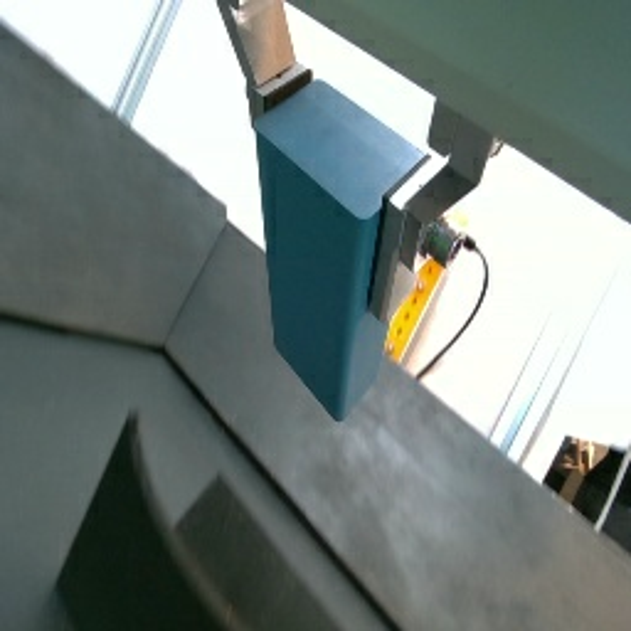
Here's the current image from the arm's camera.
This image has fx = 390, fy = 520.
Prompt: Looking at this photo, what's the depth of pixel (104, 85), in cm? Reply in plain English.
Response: Pixel (104, 85) appears at a camera distance of 91.5 cm.

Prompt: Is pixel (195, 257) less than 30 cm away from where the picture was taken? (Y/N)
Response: N

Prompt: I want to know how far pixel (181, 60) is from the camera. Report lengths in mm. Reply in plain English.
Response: From the viewpoint of this photo, pixel (181, 60) is 870 mm away.

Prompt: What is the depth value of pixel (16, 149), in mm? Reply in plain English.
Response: The depth of pixel (16, 149) is 344 mm.

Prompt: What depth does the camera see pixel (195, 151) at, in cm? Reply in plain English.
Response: Relative to the camera, pixel (195, 151) sits at a depth of 81.9 cm.

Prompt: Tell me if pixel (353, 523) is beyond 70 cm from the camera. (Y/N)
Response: N

